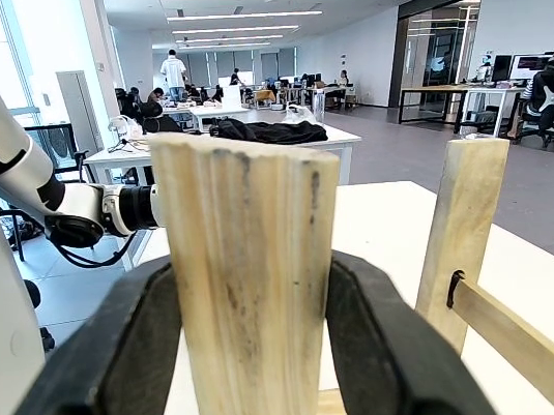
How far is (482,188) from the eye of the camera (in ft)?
0.658

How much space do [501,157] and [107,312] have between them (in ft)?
0.726

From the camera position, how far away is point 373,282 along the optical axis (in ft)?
0.235

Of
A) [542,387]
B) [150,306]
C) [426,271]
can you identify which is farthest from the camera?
[426,271]

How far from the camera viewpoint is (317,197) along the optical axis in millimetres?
75

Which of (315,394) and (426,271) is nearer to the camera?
(315,394)

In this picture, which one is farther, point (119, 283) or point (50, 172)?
point (50, 172)

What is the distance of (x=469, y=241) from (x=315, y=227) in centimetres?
17.8

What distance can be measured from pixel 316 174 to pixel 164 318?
0.163 ft

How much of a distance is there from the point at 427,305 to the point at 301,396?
0.551 feet

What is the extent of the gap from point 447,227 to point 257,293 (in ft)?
0.561

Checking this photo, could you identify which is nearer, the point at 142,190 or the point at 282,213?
the point at 282,213

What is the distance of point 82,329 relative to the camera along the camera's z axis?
2.28 inches

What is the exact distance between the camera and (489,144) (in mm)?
193

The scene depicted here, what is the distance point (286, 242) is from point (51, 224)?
0.415m

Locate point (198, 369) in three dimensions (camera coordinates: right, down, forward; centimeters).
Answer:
(-2.3, 4.8, 8.9)

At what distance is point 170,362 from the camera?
0.242 ft

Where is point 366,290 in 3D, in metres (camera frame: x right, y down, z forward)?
(0.019, 0.018, 0.069)

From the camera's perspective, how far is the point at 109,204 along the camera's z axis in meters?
0.407

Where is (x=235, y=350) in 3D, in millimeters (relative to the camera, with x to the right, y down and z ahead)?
(-12, 40, 85)

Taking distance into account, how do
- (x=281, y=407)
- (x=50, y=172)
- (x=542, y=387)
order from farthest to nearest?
(x=50, y=172)
(x=542, y=387)
(x=281, y=407)

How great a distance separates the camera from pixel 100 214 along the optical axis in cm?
40.4

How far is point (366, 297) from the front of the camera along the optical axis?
2.62 inches
